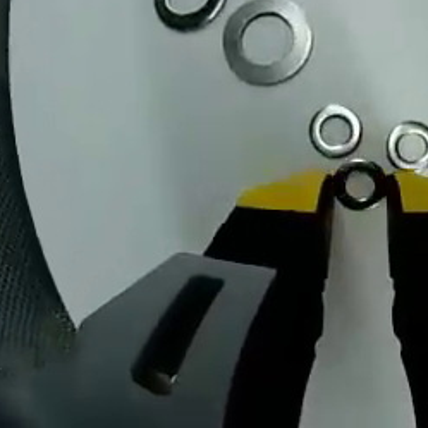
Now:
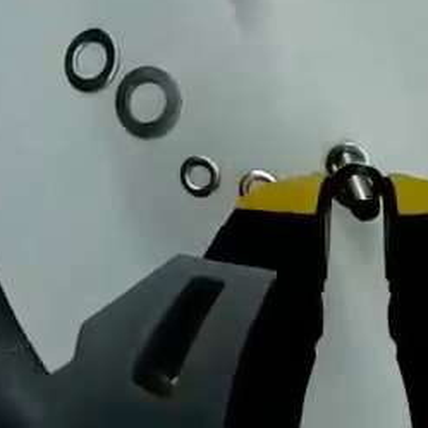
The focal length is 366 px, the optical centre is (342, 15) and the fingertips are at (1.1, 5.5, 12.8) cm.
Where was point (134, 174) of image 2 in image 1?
[244, 130]
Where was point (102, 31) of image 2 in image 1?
out of view
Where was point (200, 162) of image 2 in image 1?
[336, 115]
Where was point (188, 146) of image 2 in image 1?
[320, 96]
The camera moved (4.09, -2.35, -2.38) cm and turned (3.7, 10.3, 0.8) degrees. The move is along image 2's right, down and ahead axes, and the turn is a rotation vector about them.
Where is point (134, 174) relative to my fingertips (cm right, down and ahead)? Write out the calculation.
In image 1: (244, 130)
Lens distortion: too large to triangulate
Depth by eye ≈ 14.2 cm
Right of the camera ≈ -9.9 cm
Down from the camera ≈ 7.6 cm
Offset = (right, down, depth) - fingertips = (-9.9, 7.6, 14.2) - (1.1, 5.5, 12.8) = (-11.0, 2.1, 1.4) cm
Between the fingers? no
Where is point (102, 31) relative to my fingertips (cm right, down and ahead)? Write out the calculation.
In image 1: out of view, so can't triangulate
Depth by eye ≈ 16.8 cm
Right of the camera ≈ -13.1 cm
Down from the camera ≈ 0.9 cm
Offset = (right, down, depth) - fingertips = (-13.1, 0.9, 16.8) - (1.1, 5.5, 12.8) = (-14.2, -4.6, 4.0) cm
Between the fingers? no
